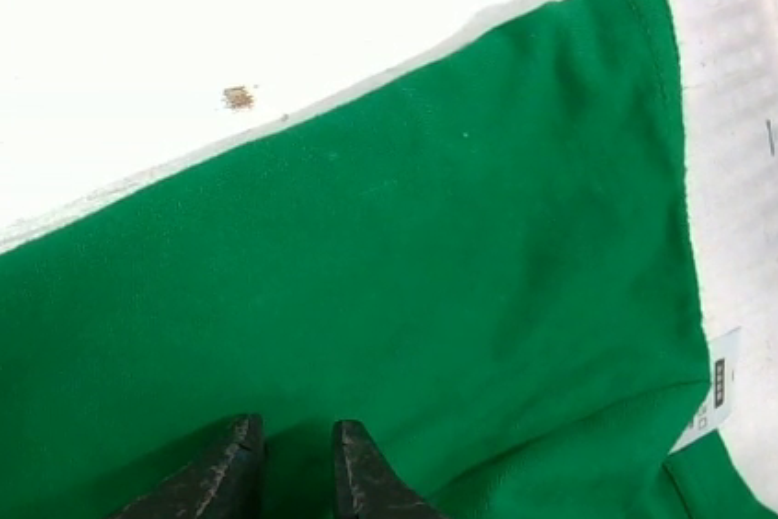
Weighing the green cloth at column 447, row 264 against the white printed care label, the one closer to the hand is the green cloth.
